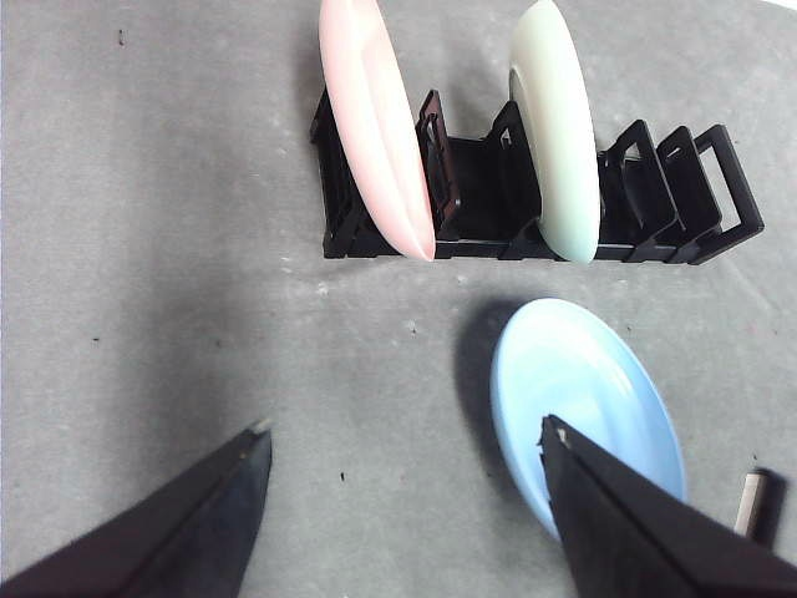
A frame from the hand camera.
What move in the plane perpendicular to the gripper's axis makes the tool tip face the pink plate @ (369, 102) head-on in centimeters? No need to be exact.
Answer: 2 cm to the left, 6 cm up
Which way, and how far, should the hand shift sideways to be centered on the blue plate @ (563, 364) in centimeters? No need to be exact.
Answer: 13 cm to the right
How far is it, along the gripper's heading, from the fingertips to the pink plate @ (369, 102) in centimeters? No need to be exact.
Answer: approximately 23 cm
The blue plate @ (563, 364) is how far from the camera in centimeters? No need to be exact.
Answer: approximately 47 cm
